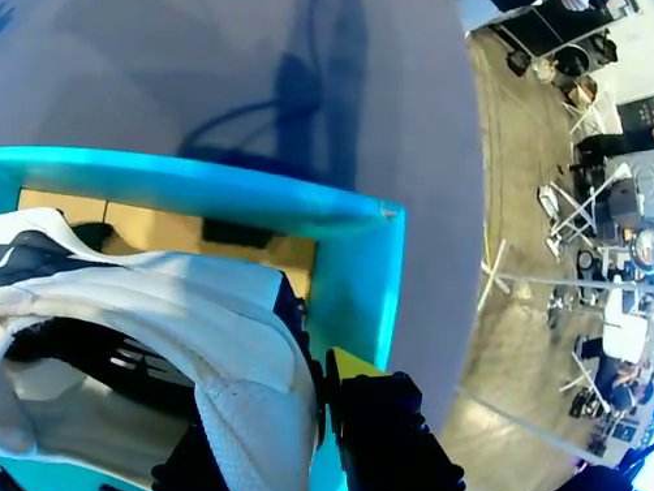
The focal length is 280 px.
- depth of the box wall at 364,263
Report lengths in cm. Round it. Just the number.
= 16
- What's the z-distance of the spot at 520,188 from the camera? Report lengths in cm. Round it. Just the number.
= 153
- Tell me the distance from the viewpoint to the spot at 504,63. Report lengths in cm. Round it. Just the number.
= 160
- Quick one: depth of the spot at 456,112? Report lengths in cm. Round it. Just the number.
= 34
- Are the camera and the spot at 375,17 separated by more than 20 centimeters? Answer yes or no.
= Yes.
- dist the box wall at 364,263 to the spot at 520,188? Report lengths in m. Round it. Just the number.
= 1.94
